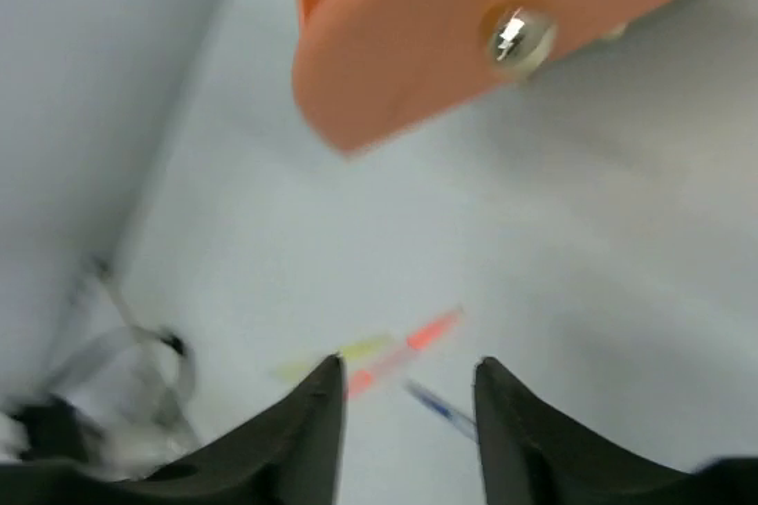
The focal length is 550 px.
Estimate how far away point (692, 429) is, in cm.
30.8
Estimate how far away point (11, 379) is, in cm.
85.1
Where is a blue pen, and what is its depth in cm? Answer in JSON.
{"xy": [435, 403], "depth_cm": 41.5}
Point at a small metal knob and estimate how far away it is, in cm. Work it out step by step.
Position in the image: (524, 36)
Edges: (495, 30), (548, 54)
Span in pixels = sqrt((548 - 495)**2 + (54 - 30)**2) = 58 px
Physical span ~ 1.8 cm
Distance from the camera = focal length * physical span / span in pixels = 550 * 1.8 / 58 = 17.1 cm
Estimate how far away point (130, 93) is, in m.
0.723
